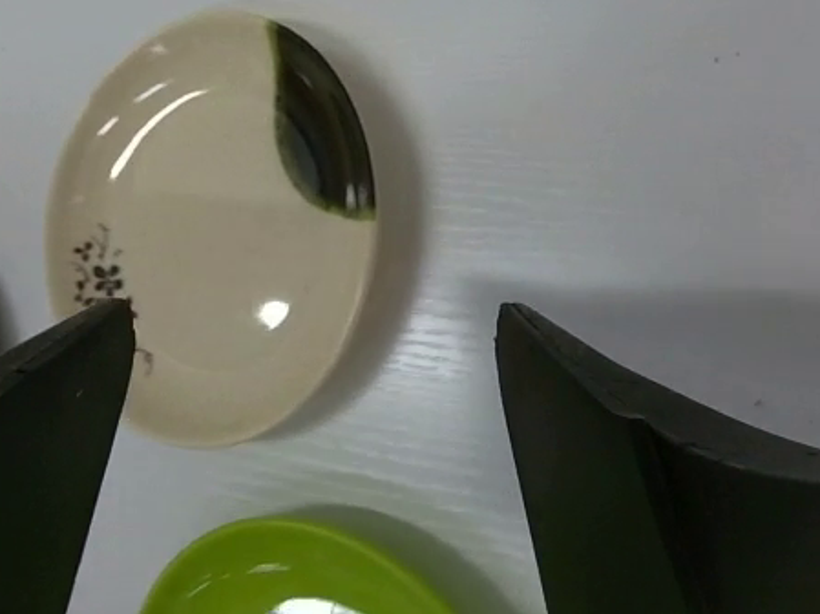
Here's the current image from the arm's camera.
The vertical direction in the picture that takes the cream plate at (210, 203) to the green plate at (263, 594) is down.
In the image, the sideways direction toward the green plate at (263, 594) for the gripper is left.
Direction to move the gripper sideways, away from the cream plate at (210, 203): right.
